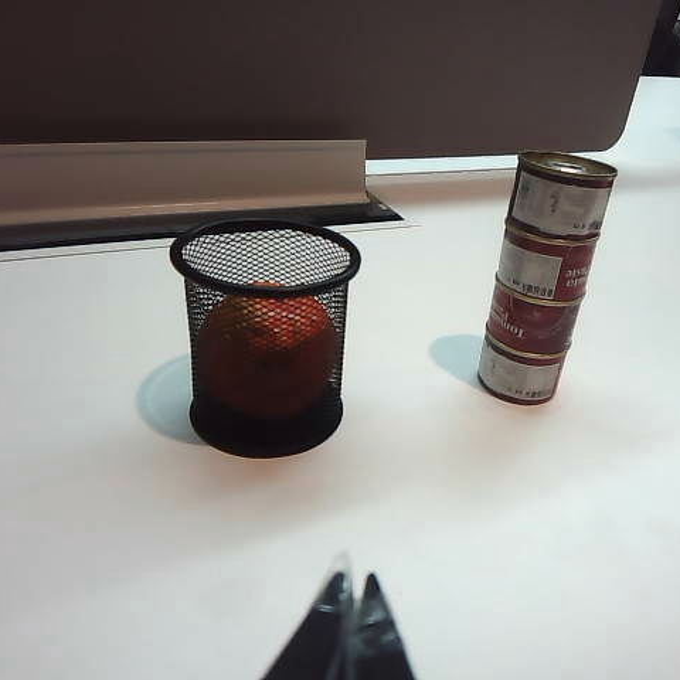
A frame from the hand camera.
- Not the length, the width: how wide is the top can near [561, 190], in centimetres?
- roughly 4.9cm
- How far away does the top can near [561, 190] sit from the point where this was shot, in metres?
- 0.333m.
